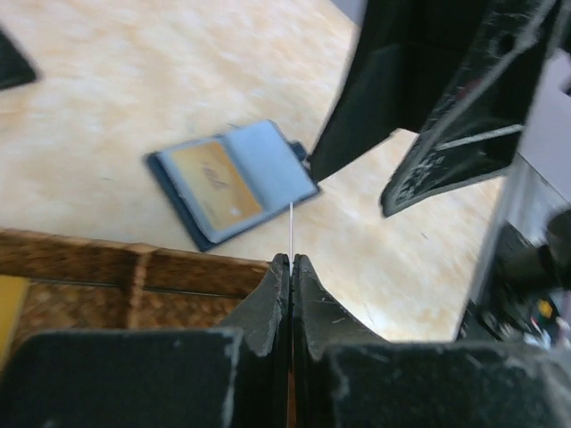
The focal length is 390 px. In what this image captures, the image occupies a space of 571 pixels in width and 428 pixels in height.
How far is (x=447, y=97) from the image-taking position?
0.516 ft

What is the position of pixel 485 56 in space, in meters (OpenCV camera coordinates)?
(0.080, -0.063, 0.151)

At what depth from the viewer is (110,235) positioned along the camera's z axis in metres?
0.303

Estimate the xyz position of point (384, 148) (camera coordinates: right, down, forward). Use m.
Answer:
(0.137, -0.090, 0.529)

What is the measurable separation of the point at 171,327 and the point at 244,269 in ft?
0.248

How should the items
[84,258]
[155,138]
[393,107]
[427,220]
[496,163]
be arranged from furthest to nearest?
[427,220] → [155,138] → [84,258] → [393,107] → [496,163]

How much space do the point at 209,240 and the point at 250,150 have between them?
11.2 cm

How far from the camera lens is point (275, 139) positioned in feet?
1.354

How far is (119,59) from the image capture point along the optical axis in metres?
0.389

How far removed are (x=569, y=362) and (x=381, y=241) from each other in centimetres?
31.5

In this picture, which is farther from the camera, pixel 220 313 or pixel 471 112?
pixel 220 313

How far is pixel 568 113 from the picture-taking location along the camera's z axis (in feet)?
2.091

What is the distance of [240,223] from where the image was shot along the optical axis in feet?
1.154

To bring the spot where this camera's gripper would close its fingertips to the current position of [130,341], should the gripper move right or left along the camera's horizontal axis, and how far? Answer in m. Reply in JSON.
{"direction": "left", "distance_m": 0.016}

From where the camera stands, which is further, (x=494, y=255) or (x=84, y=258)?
(x=494, y=255)

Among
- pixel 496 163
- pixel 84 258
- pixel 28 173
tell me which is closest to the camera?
pixel 496 163

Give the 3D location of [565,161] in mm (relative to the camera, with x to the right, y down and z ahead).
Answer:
(509, -95, 685)

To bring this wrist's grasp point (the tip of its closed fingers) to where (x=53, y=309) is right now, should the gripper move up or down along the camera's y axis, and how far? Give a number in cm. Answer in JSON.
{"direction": "down", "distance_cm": 4.6}

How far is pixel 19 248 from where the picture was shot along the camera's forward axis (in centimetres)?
22.2

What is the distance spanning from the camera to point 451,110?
0.156m

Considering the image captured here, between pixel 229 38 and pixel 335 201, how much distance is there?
245 mm

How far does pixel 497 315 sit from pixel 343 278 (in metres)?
0.219

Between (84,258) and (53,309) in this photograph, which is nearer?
(84,258)

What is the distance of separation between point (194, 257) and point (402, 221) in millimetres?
303

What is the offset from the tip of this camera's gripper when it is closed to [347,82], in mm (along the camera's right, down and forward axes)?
(28, -84, 39)

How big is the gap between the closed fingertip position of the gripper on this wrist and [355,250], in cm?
27.6

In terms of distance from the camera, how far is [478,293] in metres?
0.476
